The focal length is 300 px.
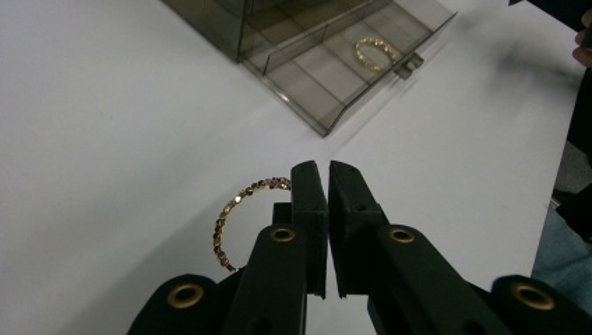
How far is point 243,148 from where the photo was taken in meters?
0.189

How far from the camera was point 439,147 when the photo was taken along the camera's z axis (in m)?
0.243

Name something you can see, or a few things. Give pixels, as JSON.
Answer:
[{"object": "gold bracelet", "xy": [240, 212]}]

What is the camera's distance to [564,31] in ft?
1.500

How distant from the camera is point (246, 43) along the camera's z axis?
0.689 ft

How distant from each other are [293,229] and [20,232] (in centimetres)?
13.8

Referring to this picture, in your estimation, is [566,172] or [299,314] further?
[566,172]

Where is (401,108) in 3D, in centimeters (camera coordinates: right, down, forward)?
(8.9, -5.0, 25.5)

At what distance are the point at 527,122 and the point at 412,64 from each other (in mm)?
140

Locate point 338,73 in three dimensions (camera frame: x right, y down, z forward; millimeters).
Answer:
(36, -79, 254)

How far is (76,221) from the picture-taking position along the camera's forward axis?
0.142 meters

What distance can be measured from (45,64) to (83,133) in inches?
2.18

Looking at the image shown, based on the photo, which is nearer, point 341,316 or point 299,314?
point 299,314

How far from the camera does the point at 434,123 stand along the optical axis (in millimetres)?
257

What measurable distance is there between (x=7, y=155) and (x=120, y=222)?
6.5 centimetres

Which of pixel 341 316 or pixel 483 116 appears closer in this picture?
pixel 341 316

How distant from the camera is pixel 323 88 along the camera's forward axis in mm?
193

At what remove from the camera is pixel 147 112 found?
183 mm
